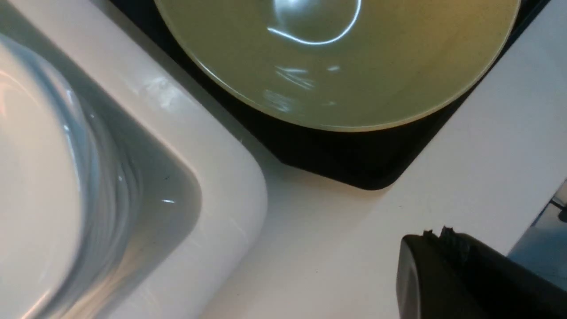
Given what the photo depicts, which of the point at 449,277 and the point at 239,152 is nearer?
the point at 449,277

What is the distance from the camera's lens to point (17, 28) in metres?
0.15

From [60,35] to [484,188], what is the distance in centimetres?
31.1

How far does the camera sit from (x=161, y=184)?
273 millimetres

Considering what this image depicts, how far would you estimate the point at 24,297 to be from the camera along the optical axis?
13.4cm

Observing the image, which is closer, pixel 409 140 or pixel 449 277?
pixel 449 277

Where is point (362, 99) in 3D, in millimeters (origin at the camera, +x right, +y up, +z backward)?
(50, 42, -259)

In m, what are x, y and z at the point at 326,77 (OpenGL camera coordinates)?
(0.029, 0.061, -0.280)

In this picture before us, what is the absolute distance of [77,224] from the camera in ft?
0.46

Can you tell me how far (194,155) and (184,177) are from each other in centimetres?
1.5

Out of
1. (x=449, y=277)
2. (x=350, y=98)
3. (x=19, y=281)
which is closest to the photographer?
(x=449, y=277)

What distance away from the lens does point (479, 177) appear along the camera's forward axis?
1.075 ft

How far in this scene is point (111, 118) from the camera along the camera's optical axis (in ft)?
0.56

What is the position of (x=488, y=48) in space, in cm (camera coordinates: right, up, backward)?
(12.0, 6.8, -23.6)

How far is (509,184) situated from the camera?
0.33 m

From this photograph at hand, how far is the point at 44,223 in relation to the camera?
0.467 feet

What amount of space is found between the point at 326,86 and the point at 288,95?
33 mm

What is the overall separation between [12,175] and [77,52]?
51 mm

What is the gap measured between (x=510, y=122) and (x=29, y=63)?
1.119 feet

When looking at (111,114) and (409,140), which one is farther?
(409,140)

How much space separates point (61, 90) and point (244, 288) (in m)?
0.19

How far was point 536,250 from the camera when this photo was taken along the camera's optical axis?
0.33 m

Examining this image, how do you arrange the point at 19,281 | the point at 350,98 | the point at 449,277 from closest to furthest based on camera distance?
the point at 449,277
the point at 19,281
the point at 350,98
